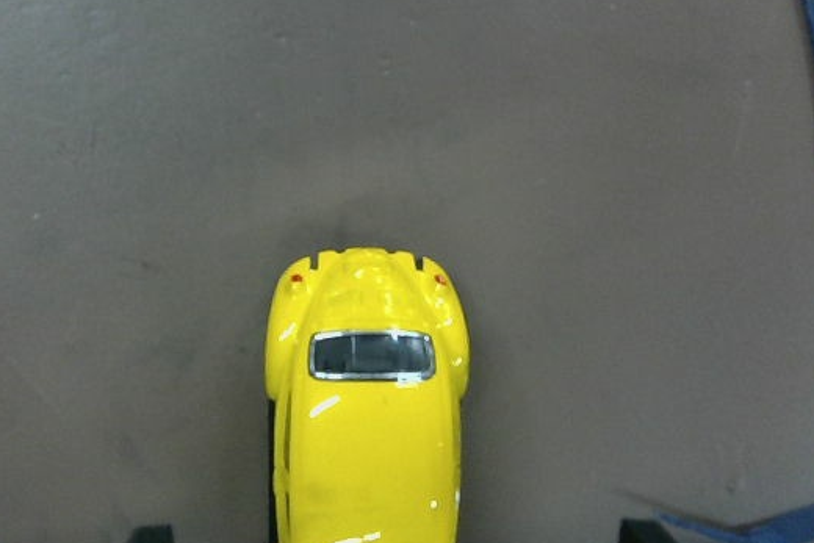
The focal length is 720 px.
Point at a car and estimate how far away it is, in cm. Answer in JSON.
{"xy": [368, 345], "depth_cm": 15.4}
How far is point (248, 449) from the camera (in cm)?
18.7
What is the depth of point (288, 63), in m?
0.18
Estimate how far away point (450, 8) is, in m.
0.18
